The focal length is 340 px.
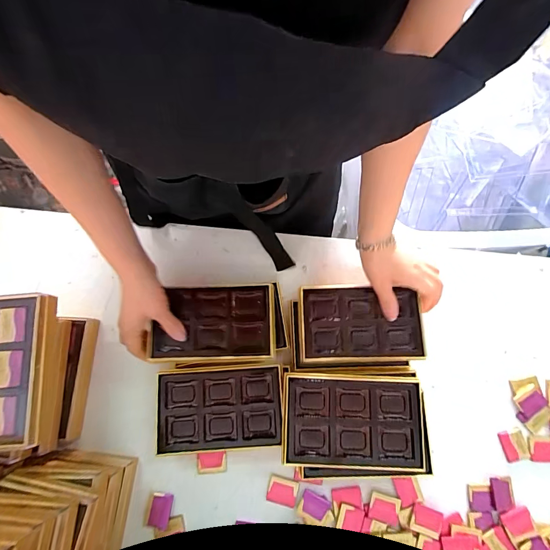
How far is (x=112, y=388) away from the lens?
0.514 m

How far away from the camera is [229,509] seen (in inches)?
18.55

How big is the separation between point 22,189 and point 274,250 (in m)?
0.678

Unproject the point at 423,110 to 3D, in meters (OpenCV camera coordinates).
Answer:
(0.079, -0.088, 0.184)

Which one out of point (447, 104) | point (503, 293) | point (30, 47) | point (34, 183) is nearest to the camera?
point (30, 47)

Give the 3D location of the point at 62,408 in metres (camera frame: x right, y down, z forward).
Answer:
(-0.289, 0.183, 0.470)

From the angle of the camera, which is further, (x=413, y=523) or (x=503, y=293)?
(x=503, y=293)

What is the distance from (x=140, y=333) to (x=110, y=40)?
35.3 centimetres

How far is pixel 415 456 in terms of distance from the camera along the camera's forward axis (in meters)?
0.403

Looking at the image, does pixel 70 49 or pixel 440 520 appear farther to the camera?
pixel 440 520

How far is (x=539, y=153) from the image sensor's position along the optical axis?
0.654m

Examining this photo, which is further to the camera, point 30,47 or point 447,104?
point 447,104

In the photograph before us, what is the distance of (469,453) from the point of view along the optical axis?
0.487 m

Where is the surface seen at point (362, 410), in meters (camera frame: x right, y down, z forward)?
(0.106, 0.165, 0.419)

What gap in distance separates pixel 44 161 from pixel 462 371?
603mm

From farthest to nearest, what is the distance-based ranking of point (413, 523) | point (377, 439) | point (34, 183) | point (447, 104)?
point (34, 183) > point (413, 523) > point (377, 439) > point (447, 104)

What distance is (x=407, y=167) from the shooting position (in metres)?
0.390

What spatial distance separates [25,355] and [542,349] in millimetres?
699

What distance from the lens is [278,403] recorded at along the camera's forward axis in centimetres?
44.7

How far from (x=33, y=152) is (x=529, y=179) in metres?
0.803

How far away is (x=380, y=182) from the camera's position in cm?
41.1

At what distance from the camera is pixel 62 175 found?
1.169 ft

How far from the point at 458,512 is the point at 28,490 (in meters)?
0.530
